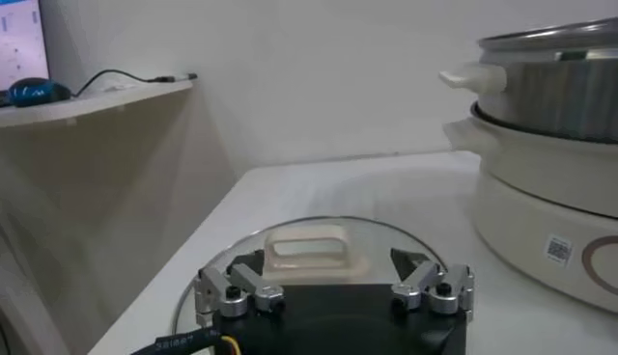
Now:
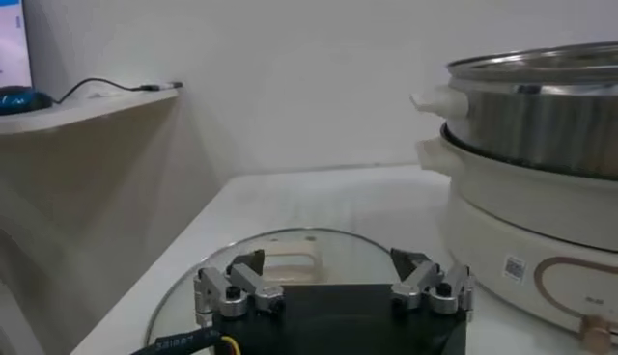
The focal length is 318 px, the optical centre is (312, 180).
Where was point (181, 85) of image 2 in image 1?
[195, 76]
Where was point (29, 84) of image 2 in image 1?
[47, 77]
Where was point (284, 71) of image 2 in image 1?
[299, 59]
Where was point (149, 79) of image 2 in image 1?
[163, 71]
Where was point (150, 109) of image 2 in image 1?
[164, 102]
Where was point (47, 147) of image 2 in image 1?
[65, 142]
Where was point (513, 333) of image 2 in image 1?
[558, 318]
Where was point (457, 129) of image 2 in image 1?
[491, 106]
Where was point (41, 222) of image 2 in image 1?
[60, 217]
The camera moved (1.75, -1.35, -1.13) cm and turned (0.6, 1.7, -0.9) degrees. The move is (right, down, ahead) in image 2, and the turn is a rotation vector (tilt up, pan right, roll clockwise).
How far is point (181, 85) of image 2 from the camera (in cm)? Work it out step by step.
In image 1: (195, 76)
Lens distortion: small
Without the rotation = (195, 76) rotated by (-0.6, -1.7, 0.9) degrees = (186, 77)
Shift in y = 77 - 85 = -8 px, too small to triangulate
Depth: about 68.0 cm
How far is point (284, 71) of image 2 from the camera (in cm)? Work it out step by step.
In image 1: (299, 59)
Lens distortion: small
Without the rotation = (299, 59) rotated by (-0.6, -1.7, 0.9) degrees = (291, 62)
Shift in y = 62 - 71 = -9 px, too small to triangulate
Depth: about 65.1 cm
